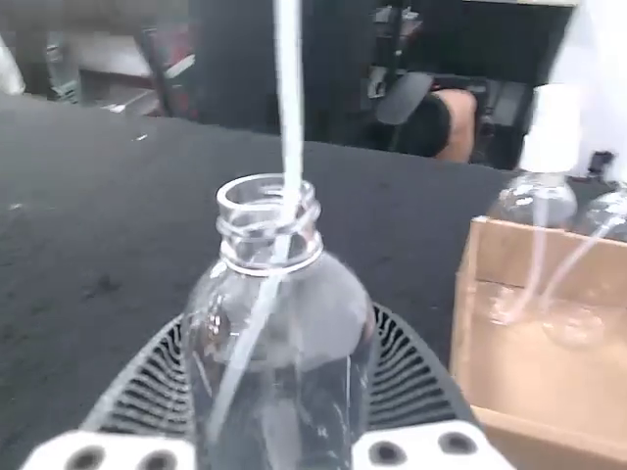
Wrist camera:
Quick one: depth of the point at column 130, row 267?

31.8 cm

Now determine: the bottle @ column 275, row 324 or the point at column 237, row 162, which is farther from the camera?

the point at column 237, row 162

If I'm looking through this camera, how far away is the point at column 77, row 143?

45.2 cm

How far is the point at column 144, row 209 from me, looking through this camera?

36.7 cm

